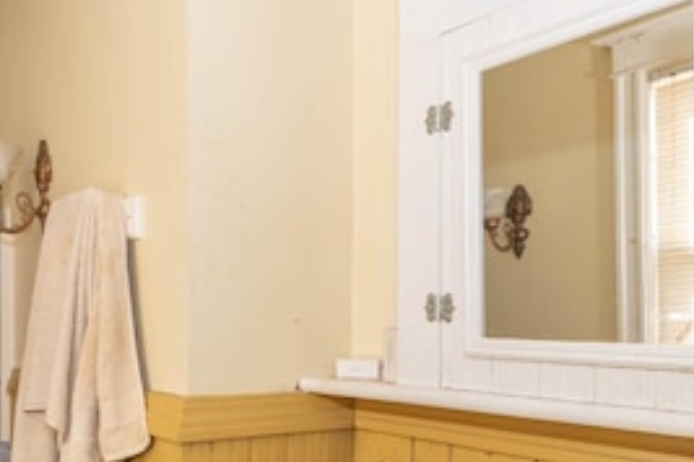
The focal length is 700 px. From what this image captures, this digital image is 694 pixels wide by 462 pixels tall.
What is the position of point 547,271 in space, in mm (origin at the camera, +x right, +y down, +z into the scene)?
(293, 69, 1121)

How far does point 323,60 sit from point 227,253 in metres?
0.43

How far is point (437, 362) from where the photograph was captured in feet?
3.90

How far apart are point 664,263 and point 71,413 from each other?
3.33 feet

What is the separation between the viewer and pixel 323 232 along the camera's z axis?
4.52 ft

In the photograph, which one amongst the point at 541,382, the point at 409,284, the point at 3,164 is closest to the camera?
the point at 541,382

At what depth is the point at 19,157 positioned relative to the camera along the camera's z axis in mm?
1763

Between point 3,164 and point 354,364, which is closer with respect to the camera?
point 354,364

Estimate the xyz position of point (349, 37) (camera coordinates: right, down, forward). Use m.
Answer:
(-0.01, -0.37, 1.47)

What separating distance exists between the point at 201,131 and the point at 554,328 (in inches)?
25.9

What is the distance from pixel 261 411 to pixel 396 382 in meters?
0.25

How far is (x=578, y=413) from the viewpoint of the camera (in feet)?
3.08

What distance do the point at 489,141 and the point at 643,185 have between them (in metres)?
0.25

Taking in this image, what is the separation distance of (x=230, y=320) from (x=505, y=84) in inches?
23.3

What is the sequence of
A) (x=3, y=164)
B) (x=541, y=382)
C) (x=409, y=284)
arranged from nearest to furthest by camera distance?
(x=541, y=382) < (x=409, y=284) < (x=3, y=164)

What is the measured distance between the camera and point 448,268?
1.20 metres

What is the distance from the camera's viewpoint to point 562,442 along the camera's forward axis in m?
1.04

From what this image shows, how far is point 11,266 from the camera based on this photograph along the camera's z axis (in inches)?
73.2

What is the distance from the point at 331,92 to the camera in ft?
4.67

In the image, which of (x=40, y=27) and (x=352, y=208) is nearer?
(x=352, y=208)

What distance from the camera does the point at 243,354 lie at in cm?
124

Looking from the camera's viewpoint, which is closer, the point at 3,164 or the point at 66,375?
the point at 66,375

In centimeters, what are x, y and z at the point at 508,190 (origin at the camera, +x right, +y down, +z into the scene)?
(24, -5, 118)
